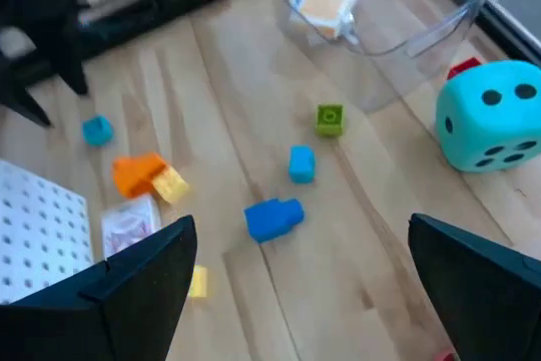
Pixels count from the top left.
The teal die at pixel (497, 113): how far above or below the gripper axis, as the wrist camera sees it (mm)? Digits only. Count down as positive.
-11
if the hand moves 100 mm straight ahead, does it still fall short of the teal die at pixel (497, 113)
yes
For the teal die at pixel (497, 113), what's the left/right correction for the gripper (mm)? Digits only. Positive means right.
177
